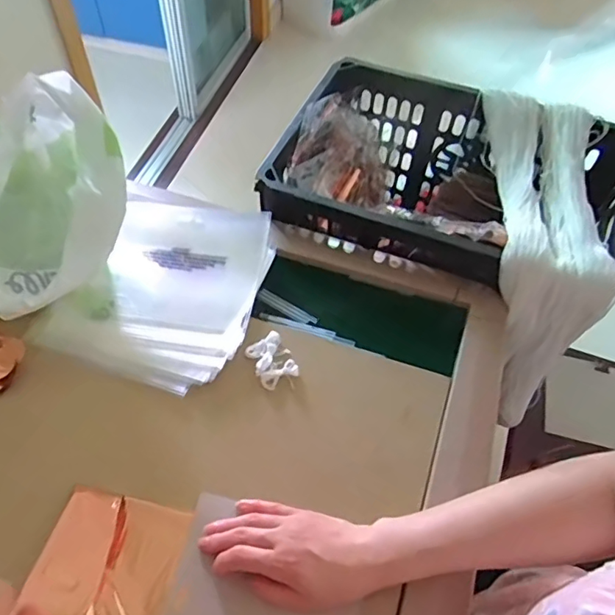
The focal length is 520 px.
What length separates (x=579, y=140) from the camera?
73.5 cm

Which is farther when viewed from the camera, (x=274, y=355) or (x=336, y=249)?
(x=336, y=249)

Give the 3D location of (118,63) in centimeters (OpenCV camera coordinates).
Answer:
(-77.0, -97.2, 219.3)

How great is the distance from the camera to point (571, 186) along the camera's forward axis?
0.682 meters

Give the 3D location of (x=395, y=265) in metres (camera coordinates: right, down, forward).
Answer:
(0.109, -0.049, 0.678)

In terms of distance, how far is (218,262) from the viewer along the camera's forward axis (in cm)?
64.2

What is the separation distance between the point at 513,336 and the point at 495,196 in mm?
210

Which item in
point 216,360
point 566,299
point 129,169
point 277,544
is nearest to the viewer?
point 277,544

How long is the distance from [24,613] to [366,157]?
73.9cm

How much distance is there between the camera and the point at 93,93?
1.312m

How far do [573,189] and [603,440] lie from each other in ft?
1.909

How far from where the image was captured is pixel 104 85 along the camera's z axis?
2.239 m

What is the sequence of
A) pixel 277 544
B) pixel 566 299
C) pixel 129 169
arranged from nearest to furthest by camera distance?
pixel 277 544 → pixel 566 299 → pixel 129 169

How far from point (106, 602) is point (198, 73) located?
210.4cm

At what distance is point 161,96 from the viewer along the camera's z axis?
2.150m

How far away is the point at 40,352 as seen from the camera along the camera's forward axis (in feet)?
1.835

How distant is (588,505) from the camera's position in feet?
1.319

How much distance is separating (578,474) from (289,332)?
0.315 metres

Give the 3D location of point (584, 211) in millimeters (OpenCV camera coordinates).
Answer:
(325, -110, 658)

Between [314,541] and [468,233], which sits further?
[468,233]

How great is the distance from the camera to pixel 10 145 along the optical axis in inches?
21.35

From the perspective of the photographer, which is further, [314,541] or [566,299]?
[566,299]

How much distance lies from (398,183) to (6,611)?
838mm
